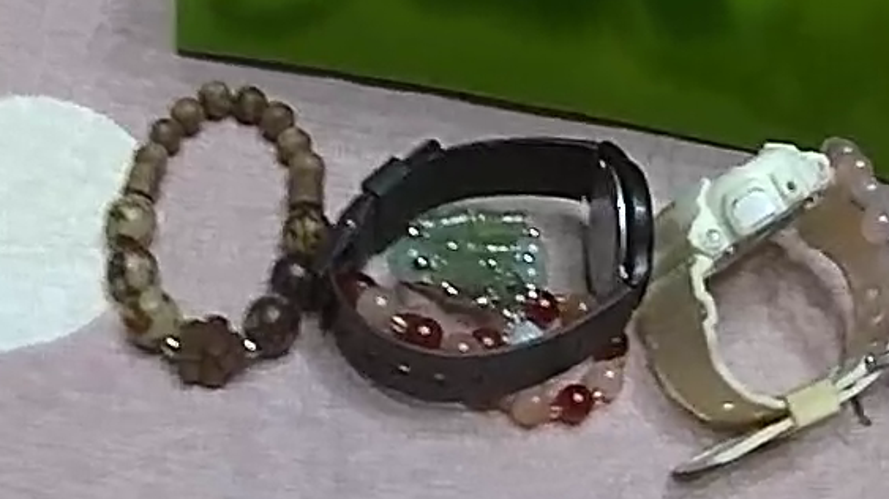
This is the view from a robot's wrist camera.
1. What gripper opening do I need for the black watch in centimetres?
6.5
